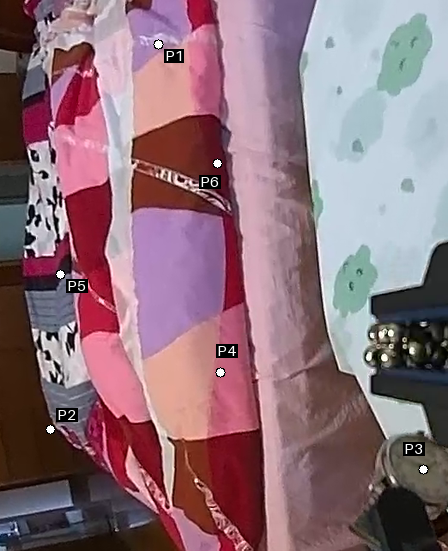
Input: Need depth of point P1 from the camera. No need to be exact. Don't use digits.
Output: Ninety-seven centimetres
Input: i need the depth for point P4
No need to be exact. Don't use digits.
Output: Eighty-four centimetres
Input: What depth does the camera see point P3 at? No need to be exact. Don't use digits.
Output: Sixteen centimetres
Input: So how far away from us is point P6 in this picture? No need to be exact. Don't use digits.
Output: Eighty-nine centimetres
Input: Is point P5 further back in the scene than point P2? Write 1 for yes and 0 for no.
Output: 0
